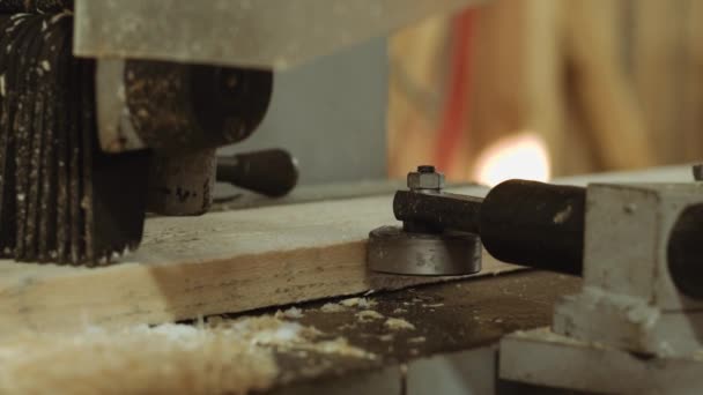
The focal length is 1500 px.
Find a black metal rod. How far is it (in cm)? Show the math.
Position in the image: (509, 222)
Edge pixels: (393, 201), (583, 233)
Span in the image = sqrt((583 - 393)**2 + (233 - 201)**2) = 193 px
Real span ~ 9.0 cm
Depth = focal length * real span / span in the image = 1500 * 9.0 / 193 = 69.9 cm
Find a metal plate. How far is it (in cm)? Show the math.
Position in the image: (423, 253)
Edge pixels: (368, 250), (480, 255)
Span in the image = sqrt((480 - 368)**2 + (255 - 250)**2) = 112 px
Real span ~ 5.7 cm
Depth = focal length * real span / span in the image = 1500 * 5.7 / 112 = 76.3 cm
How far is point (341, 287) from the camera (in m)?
0.79
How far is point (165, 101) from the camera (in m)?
0.66
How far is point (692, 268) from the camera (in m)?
0.66
